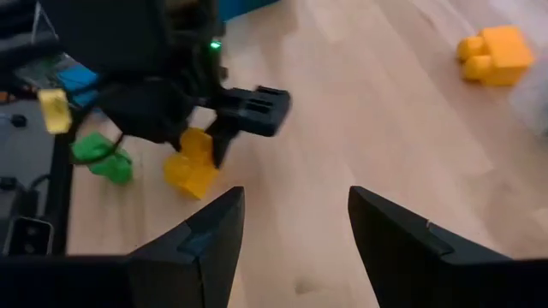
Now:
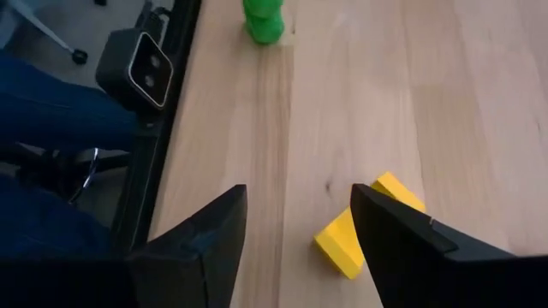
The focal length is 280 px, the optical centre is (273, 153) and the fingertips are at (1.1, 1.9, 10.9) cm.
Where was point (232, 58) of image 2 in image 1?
[101, 203]
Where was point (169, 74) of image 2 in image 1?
[49, 233]
